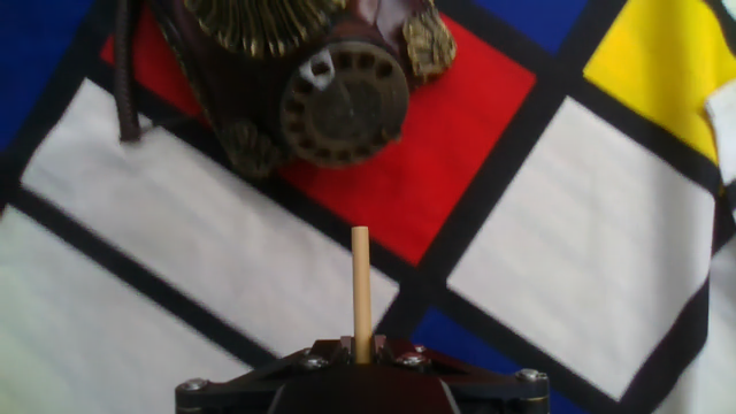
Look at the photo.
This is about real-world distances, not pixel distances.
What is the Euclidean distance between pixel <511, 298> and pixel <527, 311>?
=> 0.5 inches.
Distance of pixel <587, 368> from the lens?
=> 13.2 inches.
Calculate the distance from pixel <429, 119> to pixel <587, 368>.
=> 7.5 inches.
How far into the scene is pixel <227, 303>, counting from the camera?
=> 13.2 inches.
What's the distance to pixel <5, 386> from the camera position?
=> 13.3 inches.
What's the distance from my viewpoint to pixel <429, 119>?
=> 12.8 inches.
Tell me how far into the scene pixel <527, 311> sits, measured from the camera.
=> 13.2 inches.
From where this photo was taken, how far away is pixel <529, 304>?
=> 13.1 inches.
